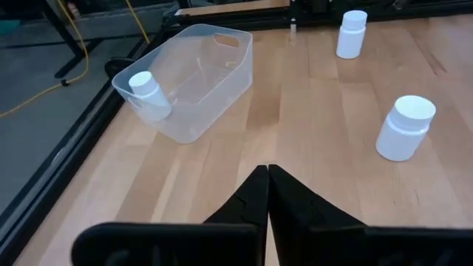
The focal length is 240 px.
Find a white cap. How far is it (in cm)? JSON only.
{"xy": [353, 22], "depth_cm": 37.3}
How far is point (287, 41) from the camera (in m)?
0.491
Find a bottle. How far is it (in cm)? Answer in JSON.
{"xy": [409, 117], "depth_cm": 23.3}
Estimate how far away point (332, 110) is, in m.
0.344
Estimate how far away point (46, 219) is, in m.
0.303
